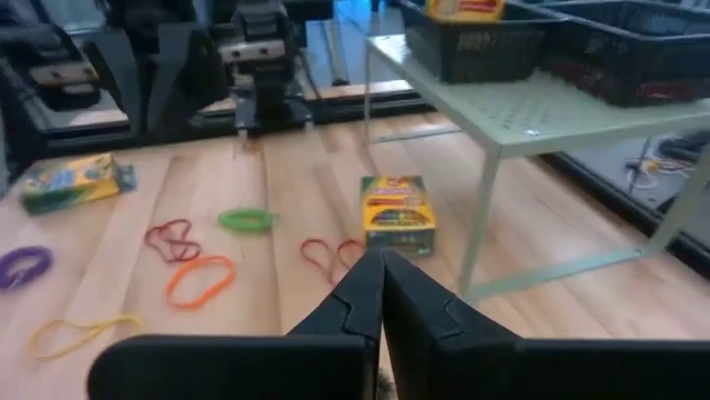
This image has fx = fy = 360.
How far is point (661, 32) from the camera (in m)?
0.325
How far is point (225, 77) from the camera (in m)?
0.257
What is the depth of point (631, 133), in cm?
25.6
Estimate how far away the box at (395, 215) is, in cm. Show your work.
Real span ≈ 7.4 cm
Opposite edges: (363, 215), (434, 215)
Span in pixels = 434 − 363 = 71 px
Distance from the camera = focal length × real span / span in pixels = 360 × 7.4 / 71 = 37.5 cm
